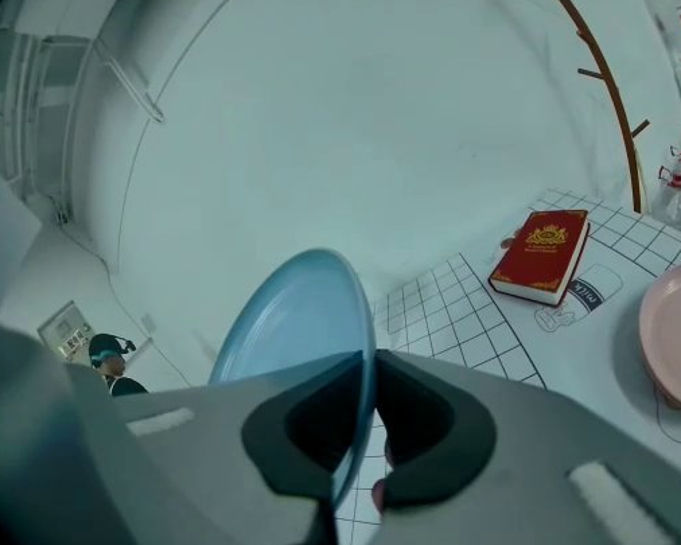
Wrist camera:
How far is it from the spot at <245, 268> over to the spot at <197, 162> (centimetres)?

Straight line: 51.2 centimetres.

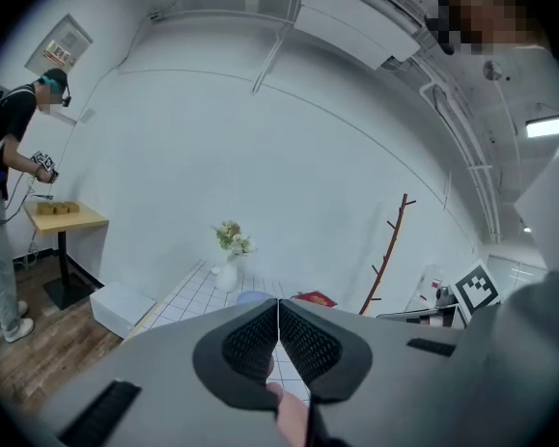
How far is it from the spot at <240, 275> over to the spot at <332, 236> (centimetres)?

Straight line: 70.2 centimetres.

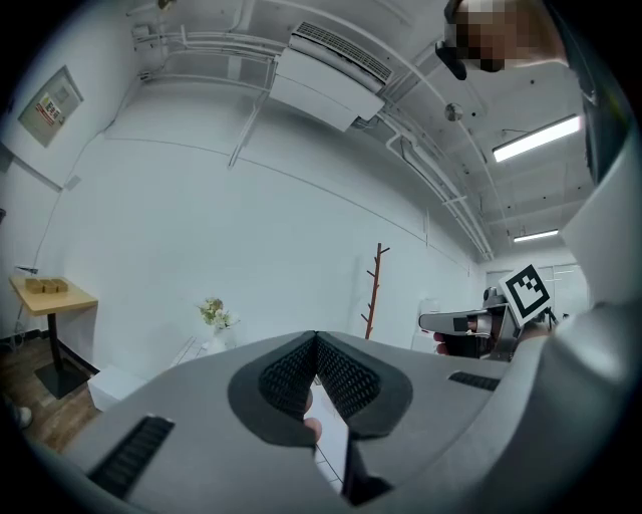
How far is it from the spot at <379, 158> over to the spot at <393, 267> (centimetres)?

Straight line: 151.9 centimetres.

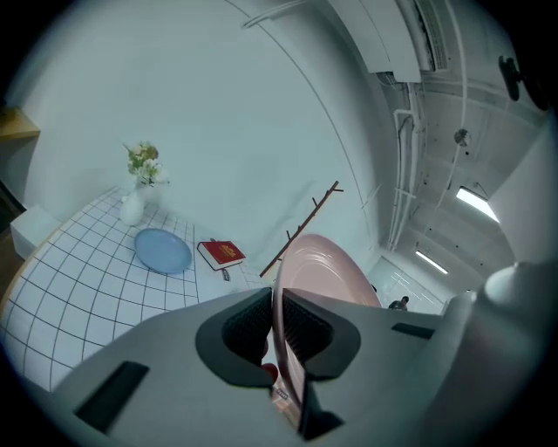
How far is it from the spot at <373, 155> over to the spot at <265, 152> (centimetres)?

Straight line: 170.5 centimetres.

